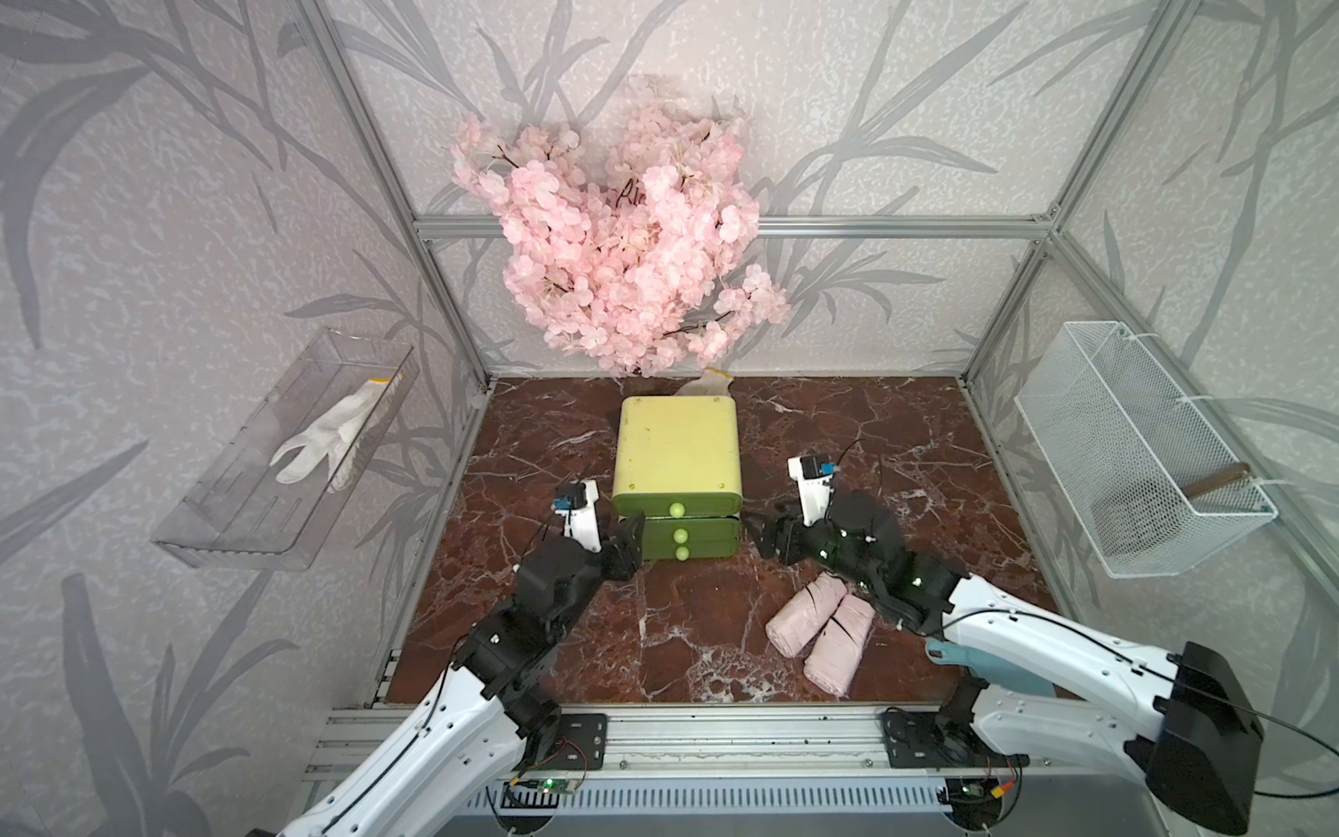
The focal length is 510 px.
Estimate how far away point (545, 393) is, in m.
1.207
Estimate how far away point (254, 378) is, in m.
0.652
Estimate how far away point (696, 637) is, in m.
0.851
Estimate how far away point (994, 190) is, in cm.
93.3
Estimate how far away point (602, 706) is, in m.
0.795
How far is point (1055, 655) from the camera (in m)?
0.471
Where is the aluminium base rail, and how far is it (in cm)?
(636, 743), 76.4 cm
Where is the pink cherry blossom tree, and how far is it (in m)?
(628, 261), 0.748 m
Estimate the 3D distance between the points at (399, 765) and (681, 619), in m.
0.479
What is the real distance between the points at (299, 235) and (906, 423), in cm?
113.5
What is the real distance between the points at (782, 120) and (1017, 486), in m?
0.868
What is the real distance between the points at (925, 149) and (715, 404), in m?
0.570
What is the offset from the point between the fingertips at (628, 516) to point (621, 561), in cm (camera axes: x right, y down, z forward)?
0.5, 3.8, -10.3
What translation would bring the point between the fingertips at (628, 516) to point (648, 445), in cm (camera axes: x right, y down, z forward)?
2.3, -10.2, 6.4
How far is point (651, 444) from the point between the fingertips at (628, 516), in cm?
12.5
